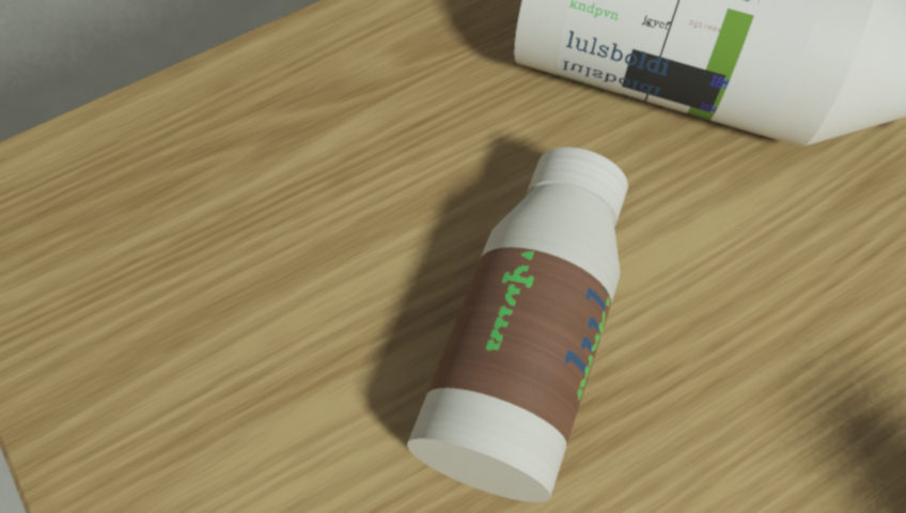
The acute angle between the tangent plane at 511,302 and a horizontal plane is 17°.
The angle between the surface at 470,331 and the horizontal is 43°.
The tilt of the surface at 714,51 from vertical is 31°.
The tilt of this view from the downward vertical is 27°.
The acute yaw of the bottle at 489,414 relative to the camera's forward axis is 19°.
